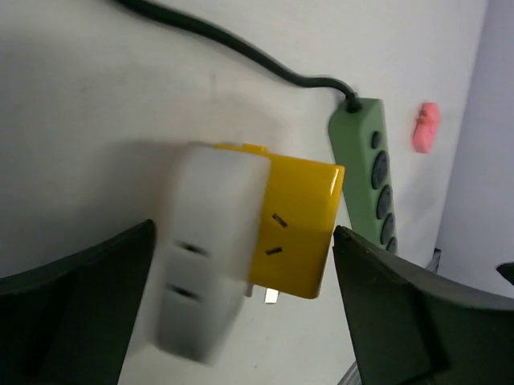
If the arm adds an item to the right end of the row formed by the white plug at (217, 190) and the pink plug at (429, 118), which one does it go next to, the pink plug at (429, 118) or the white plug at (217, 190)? the pink plug
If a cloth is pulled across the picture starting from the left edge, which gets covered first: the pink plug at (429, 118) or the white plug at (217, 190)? the white plug
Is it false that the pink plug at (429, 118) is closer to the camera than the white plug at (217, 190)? yes
